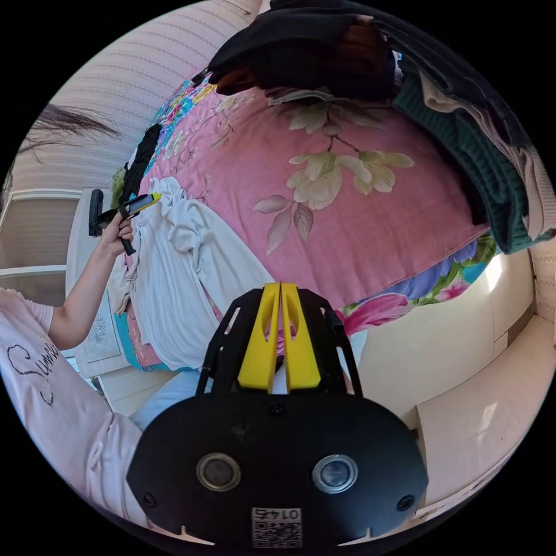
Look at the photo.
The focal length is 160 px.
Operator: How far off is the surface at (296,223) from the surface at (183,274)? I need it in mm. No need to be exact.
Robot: 318
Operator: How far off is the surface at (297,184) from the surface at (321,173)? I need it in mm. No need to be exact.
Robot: 43
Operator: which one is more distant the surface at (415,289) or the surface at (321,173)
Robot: surface at (321,173)
